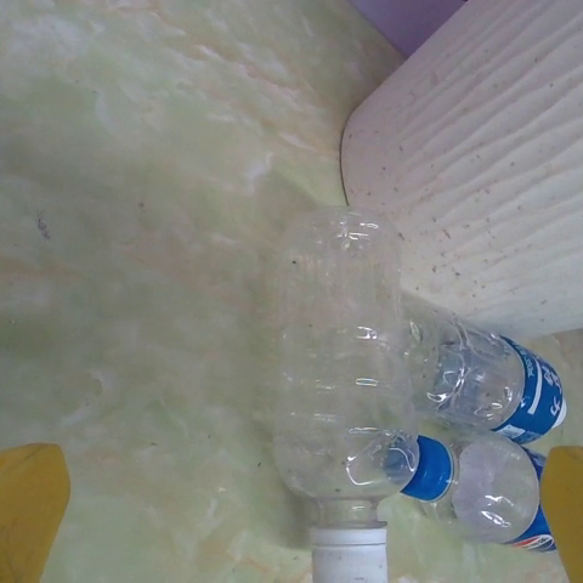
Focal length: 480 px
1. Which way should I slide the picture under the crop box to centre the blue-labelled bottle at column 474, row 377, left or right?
left
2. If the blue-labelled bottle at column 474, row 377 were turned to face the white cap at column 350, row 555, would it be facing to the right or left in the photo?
left
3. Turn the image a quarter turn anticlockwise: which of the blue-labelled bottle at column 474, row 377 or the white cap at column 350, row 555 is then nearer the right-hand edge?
the white cap
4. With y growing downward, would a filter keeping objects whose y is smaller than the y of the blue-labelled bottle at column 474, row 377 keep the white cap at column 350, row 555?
no
